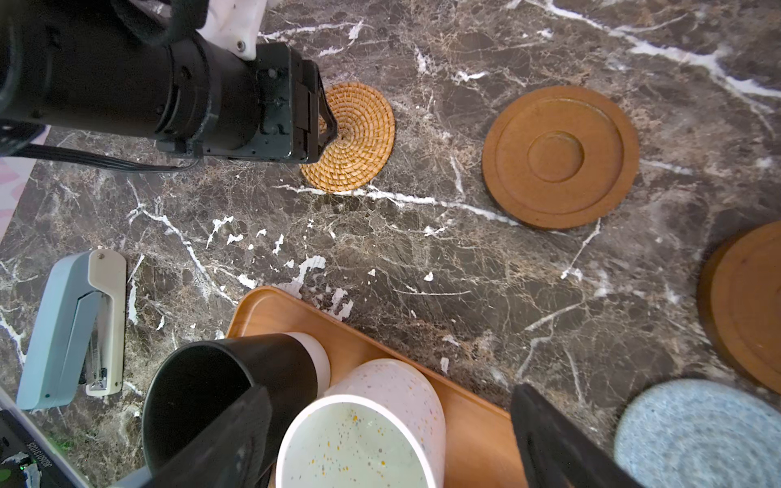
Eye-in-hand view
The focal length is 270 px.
Input: For alignment with the grey-blue coaster seen at (698, 434), what lateral step should the arm take? A rough figure will do.
Output: 204 mm right.
Input: How far in the gripper's pointing direction does the grey-blue coaster seen at (698, 434) lie beyond the fingertips? A rough figure will do.
Output: 44 mm.
Input: For a straight-on approach to the brown wooden coaster seen at (562, 148), what lateral and vertical repositioning does the gripper need first? A rough figure will do.
Output: 141 mm right; 53 mm up.
Input: Needed: the hand-frame displacement taking the fingertips to the speckled white cup. A rough figure will do.
Output: 15 mm left; 143 mm down; 72 mm forward.
Input: If you want to line up with the pale blue stapler, is it a left or a right move?
Output: Left.
Input: How far should the end effector advance along its axis to be level with the pale blue stapler? A rough figure will do.
Output: 152 mm.
